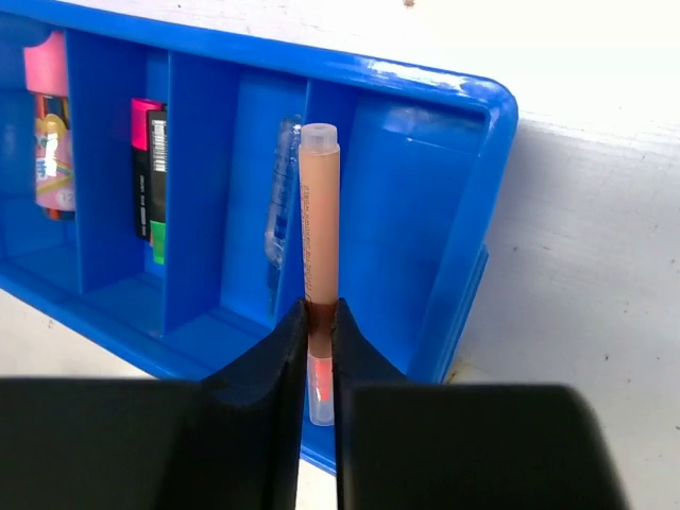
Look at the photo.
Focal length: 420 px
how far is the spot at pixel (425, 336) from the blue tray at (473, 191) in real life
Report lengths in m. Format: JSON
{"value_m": 0.063}
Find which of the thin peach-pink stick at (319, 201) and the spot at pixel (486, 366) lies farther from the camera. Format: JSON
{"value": "spot at pixel (486, 366)"}
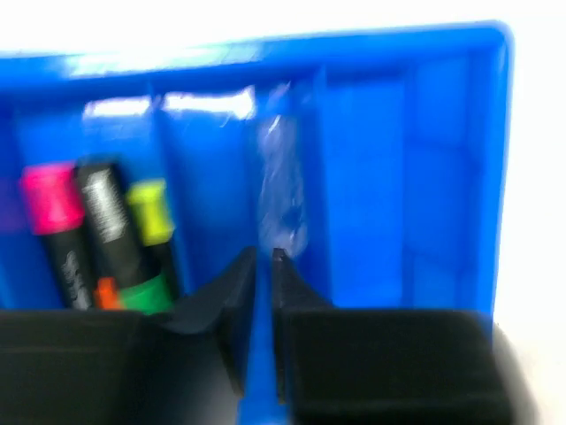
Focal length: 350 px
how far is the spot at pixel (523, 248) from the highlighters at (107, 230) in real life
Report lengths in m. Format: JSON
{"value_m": 0.335}
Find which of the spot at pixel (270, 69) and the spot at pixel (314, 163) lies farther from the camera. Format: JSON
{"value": "spot at pixel (314, 163)"}
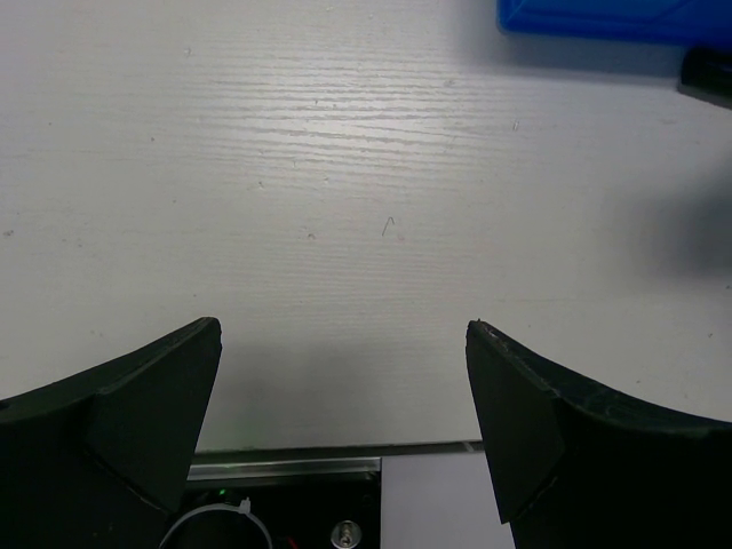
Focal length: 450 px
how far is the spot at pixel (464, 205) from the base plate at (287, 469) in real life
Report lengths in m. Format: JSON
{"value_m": 0.200}
